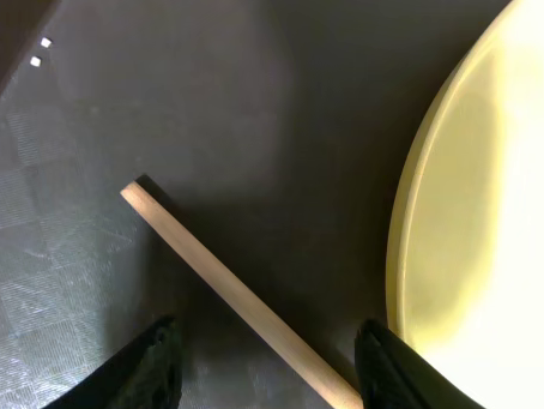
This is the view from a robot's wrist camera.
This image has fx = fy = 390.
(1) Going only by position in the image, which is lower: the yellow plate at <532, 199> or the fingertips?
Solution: the fingertips
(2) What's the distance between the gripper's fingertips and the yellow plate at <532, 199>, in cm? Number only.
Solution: 9.2
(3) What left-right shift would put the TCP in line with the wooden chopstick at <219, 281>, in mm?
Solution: 12 to the left
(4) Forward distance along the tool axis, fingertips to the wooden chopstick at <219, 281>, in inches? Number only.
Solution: 0.4
